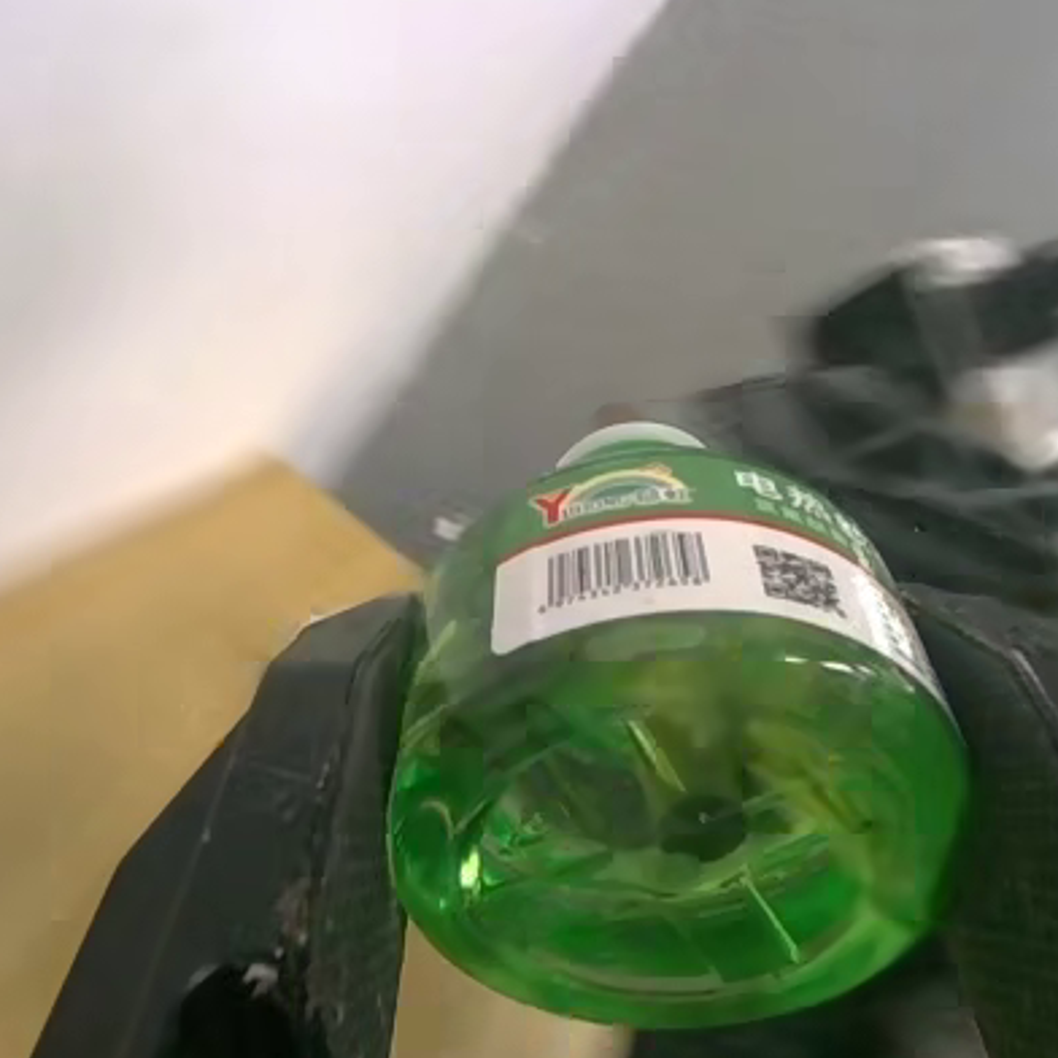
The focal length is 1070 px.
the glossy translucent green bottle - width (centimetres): 4
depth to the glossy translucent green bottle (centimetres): 8
